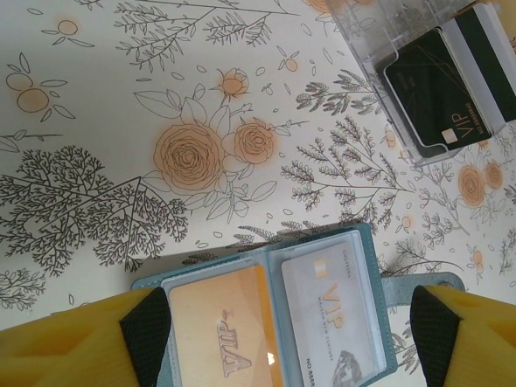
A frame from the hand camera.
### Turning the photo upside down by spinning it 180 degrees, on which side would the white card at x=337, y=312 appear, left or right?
Left.

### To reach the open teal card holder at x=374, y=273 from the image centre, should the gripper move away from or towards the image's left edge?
Away from.

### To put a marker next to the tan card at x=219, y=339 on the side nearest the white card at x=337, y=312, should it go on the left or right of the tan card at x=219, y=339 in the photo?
Right.

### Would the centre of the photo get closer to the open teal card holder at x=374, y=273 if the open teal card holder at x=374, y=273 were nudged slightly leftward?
Yes.

